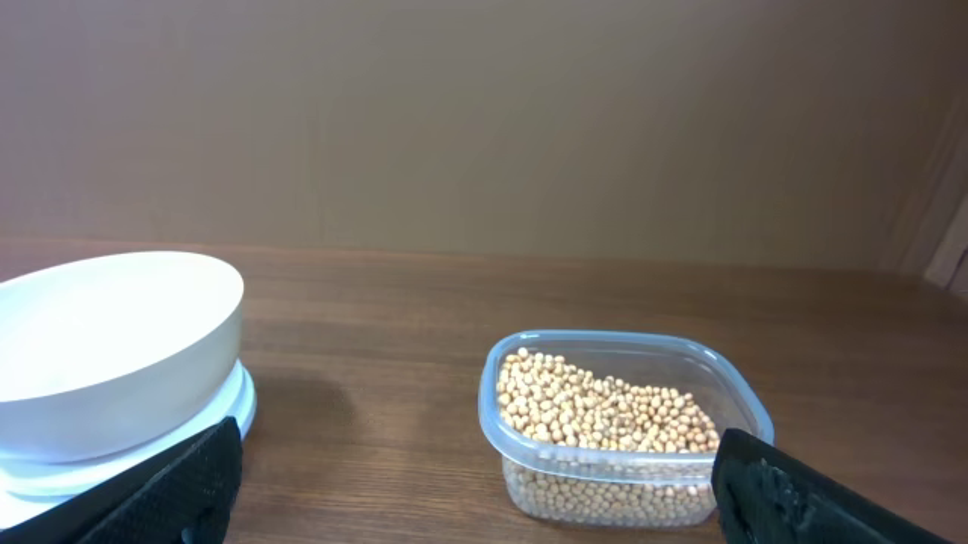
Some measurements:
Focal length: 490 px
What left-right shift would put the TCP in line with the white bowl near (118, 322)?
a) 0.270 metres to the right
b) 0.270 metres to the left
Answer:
b) 0.270 metres to the left
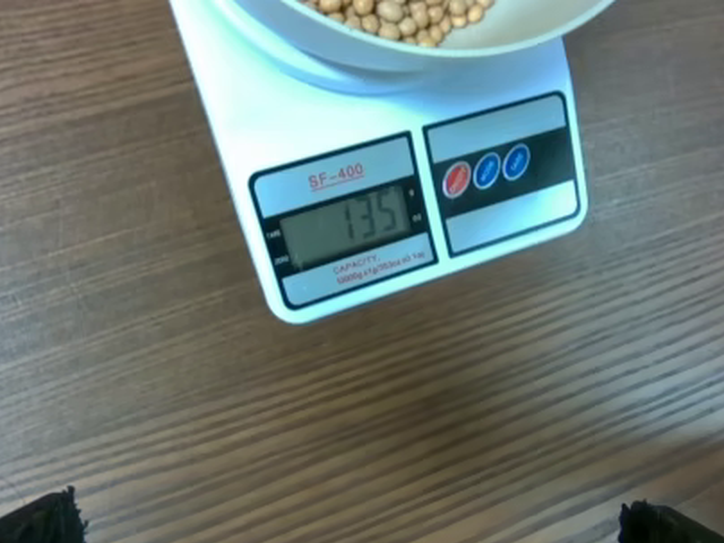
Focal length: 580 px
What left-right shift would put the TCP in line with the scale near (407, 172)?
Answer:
0.017 metres to the right
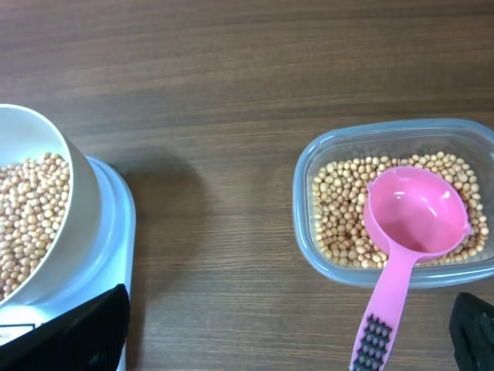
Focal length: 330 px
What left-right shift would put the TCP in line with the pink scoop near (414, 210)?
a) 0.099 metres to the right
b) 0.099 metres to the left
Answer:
a) 0.099 metres to the right
